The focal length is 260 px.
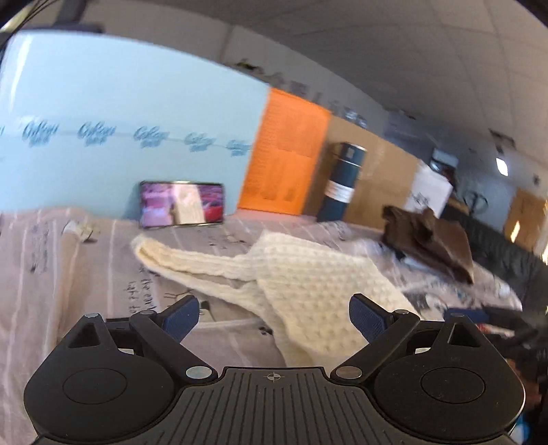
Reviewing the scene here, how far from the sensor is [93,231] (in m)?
0.274

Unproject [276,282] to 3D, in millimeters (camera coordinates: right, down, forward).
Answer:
(2, 55, 298)

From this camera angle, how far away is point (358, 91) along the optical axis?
15.125ft

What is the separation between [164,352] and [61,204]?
338 mm

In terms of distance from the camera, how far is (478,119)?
3039mm

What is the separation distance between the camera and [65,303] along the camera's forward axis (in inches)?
6.42

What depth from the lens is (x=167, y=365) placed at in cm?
6.4

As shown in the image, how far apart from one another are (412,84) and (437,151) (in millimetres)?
2301

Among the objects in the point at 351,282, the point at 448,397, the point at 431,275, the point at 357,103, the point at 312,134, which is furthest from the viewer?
the point at 357,103

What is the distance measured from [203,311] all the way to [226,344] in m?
0.045

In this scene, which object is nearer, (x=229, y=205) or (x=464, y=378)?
(x=464, y=378)

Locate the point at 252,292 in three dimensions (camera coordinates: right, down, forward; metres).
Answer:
(-0.024, 0.063, 0.274)

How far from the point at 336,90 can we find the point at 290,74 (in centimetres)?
111.5

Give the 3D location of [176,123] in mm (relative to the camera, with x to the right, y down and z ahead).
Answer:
(-149, -171, 344)

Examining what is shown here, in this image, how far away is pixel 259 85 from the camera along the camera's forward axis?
0.414 m

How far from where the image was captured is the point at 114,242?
0.917 ft

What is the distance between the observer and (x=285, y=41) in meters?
3.304

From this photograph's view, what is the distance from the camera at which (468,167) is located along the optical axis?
178.42 inches

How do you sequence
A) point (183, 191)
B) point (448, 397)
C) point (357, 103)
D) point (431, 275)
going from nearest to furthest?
point (448, 397) → point (183, 191) → point (431, 275) → point (357, 103)

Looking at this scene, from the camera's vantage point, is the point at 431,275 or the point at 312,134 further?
the point at 312,134

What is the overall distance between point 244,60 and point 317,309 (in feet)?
13.840

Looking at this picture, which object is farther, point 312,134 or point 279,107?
point 312,134

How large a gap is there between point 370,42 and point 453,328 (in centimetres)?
372.2
